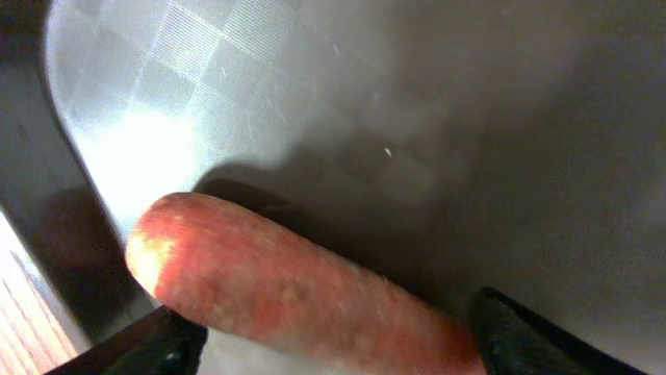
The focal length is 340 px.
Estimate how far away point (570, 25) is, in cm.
7.4
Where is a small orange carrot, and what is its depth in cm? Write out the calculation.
Location: (281, 286)
Endpoints: (287, 351), (331, 253)
Size in the image = √((331 − 287)² + (351 − 253)²) = 107 px
Actual size ≈ 2.5 cm
Depth = focal length × actual size / size in the image = 340 × 2.5 / 107 = 7.9 cm
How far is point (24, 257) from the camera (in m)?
0.082
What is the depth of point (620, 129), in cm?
8.3
